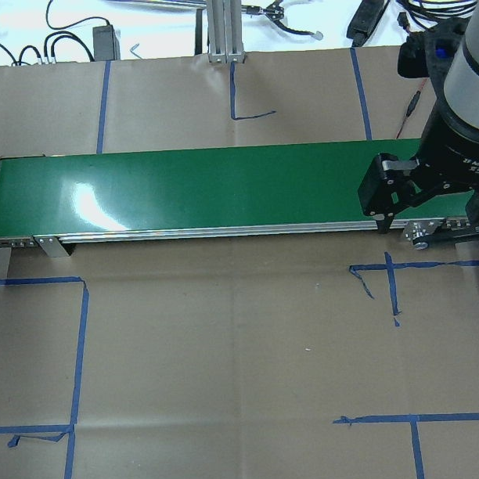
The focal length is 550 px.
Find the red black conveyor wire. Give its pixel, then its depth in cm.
(409, 109), 99.6 cm
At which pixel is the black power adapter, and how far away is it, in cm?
(106, 45), 120.8 cm
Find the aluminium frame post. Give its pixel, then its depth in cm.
(225, 28), 99.5 cm
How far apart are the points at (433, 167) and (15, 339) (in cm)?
67.6
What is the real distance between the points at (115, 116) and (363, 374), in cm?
64.9
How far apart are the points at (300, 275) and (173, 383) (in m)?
0.26
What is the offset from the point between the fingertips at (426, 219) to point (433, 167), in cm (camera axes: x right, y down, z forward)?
-3.6, -2.9, -11.4
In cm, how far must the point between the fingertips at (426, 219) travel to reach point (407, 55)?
17.0
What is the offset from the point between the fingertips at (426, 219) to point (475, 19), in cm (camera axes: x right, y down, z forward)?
-4.8, -10.0, -21.3
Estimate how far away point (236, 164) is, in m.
0.89
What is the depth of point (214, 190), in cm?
87.2
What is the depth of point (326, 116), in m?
1.01
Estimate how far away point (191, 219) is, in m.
0.85
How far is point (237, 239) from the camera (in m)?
0.91
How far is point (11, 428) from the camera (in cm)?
79.9
